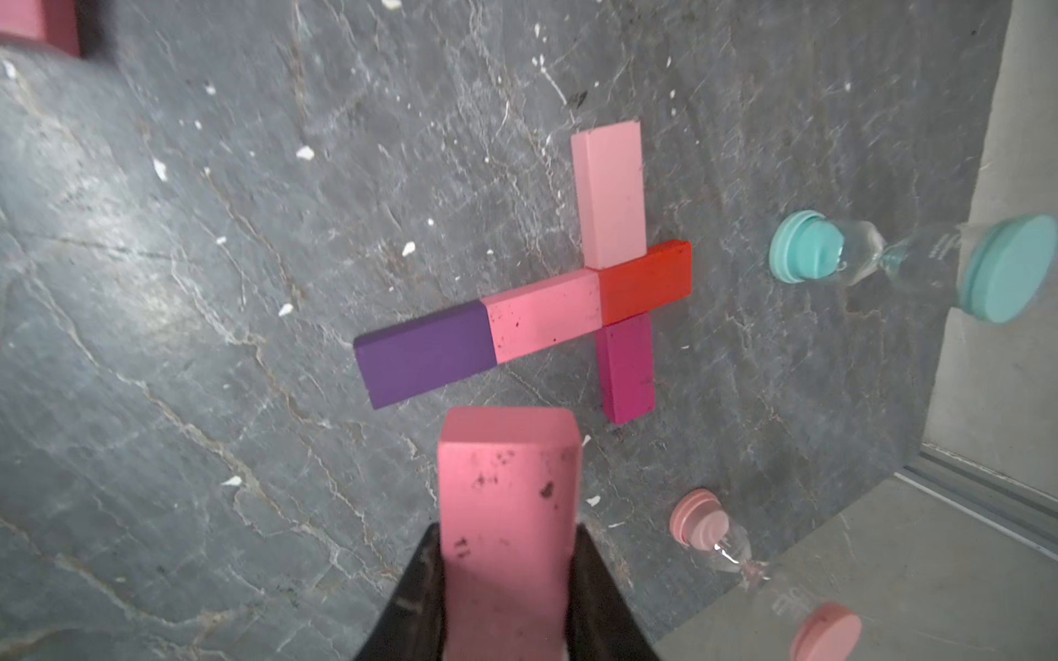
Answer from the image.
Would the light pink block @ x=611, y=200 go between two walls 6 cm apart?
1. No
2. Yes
2. Yes
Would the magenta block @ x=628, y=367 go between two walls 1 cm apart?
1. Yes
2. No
2. No
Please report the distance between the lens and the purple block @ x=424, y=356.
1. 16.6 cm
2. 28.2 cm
1. 16.6 cm
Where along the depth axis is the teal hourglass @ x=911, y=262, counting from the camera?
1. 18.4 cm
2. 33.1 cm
1. 18.4 cm
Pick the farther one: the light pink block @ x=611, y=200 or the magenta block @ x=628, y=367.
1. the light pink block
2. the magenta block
2. the magenta block
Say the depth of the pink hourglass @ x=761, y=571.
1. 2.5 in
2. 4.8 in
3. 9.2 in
3. 9.2 in
